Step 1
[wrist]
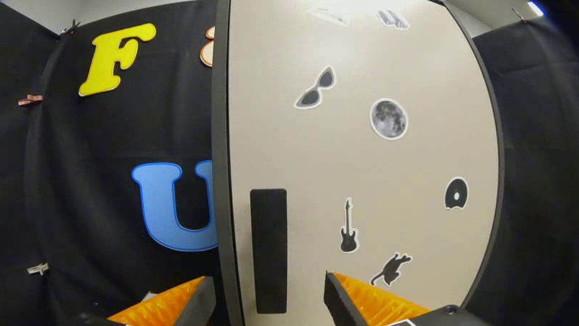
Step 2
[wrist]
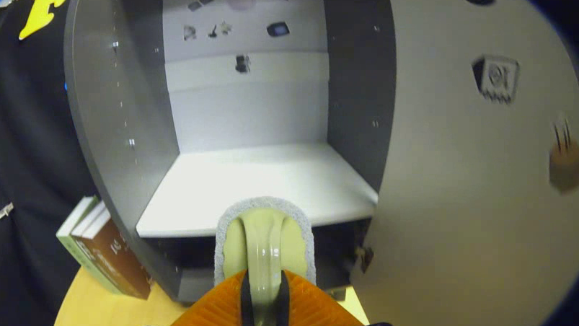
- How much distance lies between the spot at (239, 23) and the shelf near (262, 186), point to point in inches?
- about 14.7 inches
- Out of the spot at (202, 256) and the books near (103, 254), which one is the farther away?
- the spot at (202, 256)
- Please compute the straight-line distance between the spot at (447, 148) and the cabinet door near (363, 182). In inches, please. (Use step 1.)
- about 4.9 inches
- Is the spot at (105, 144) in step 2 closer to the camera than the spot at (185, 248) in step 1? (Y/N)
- Y
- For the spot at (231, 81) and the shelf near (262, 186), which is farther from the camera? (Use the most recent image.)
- the spot at (231, 81)
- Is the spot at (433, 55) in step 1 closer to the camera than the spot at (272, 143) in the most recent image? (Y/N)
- Y
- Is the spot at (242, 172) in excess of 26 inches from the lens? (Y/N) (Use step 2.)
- N
